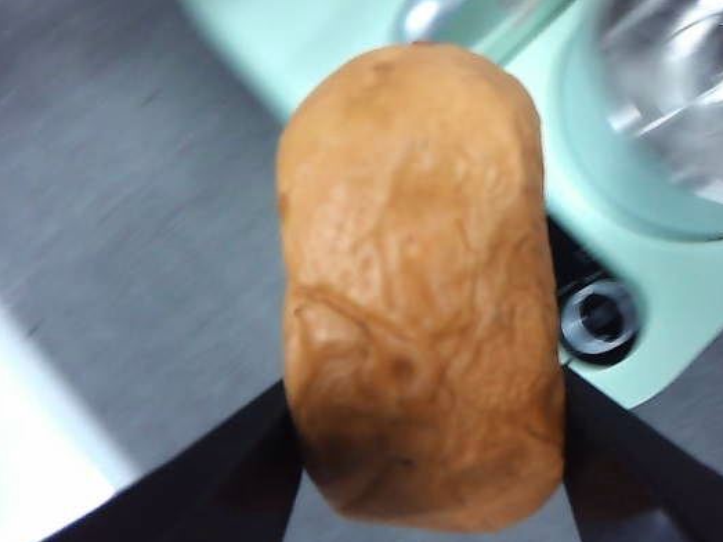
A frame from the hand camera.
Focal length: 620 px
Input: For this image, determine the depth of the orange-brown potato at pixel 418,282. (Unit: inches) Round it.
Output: That's 4 inches.
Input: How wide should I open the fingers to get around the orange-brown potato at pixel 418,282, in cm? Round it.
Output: I'd put it at 4 centimetres.
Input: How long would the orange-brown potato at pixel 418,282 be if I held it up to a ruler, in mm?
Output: 81 millimetres end to end.
